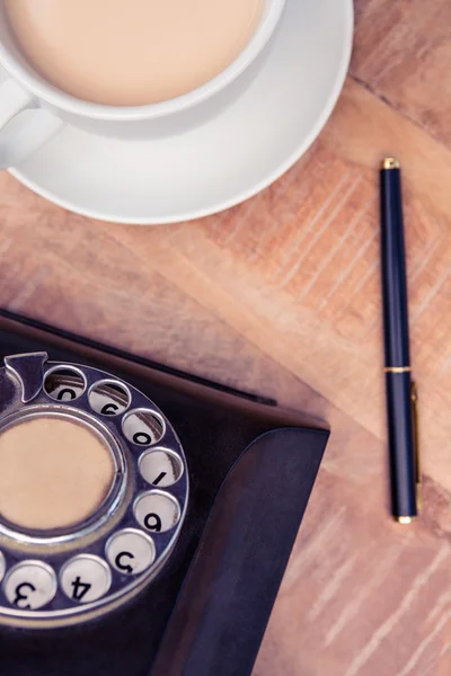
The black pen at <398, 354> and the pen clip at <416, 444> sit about 3.4 cm from each other.
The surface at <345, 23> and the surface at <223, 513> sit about 16.8 cm from each other.
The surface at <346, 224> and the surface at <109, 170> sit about 9.3 cm from each other.
